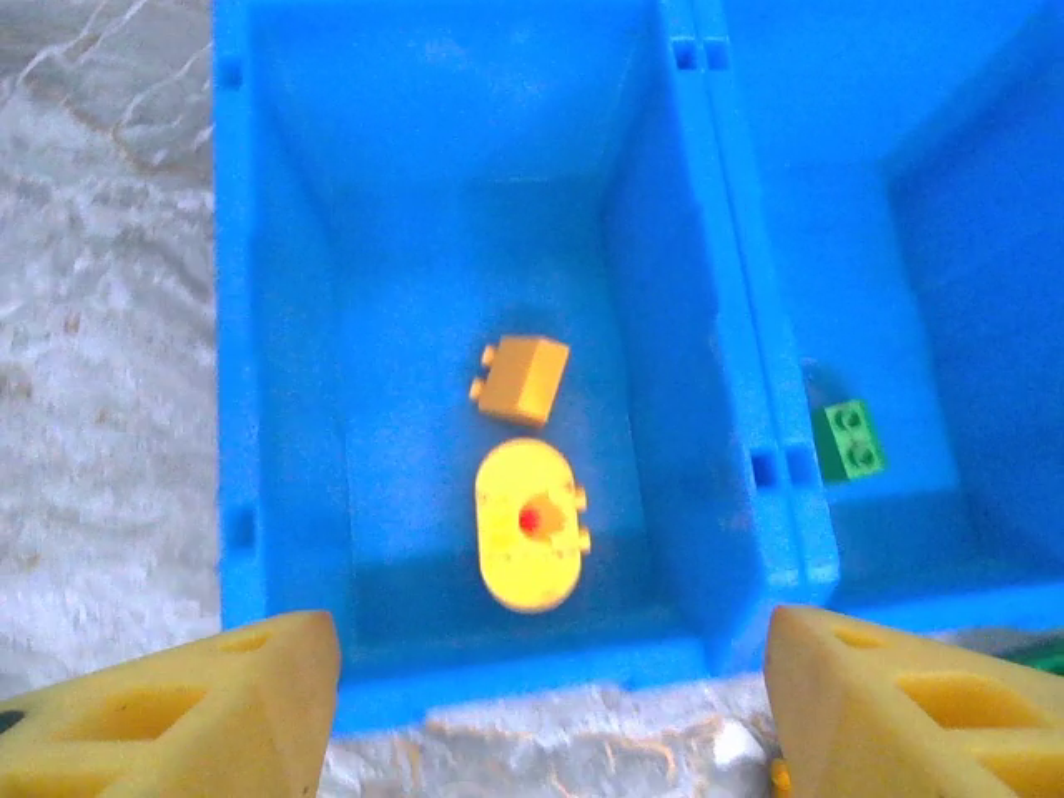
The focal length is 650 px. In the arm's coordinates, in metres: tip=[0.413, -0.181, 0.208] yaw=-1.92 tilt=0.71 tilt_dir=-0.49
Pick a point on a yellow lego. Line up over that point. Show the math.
Yellow lego: pixel (534, 541)
Spot straight below the gripper: (501, 600)
Error right in the picture ≈ 0.012 m
Error up in the picture ≈ 0.022 m
Picture right, in the arm's axes = (cos(yaw), sin(yaw)) = (cos(-1.92), sin(-1.92)) = (-0.342, -0.940)
Picture up, in the arm's axes = (-sin(yaw), cos(yaw)) = (0.940, -0.342)
Move = error right · picture right + error up · picture up = 0.012 · (-0.342, -0.940) + 0.022 · (0.940, -0.342) = (0.017, -0.019) m
Goal = tip + move = (0.413, -0.181) + (0.017, -0.019) = (0.430, -0.200) m
Length of the move = √(0.017² + (-0.019)²) = 0.025 m
Lined up already (within 0.02 m)? 0.025 ≥ 0.02, so no
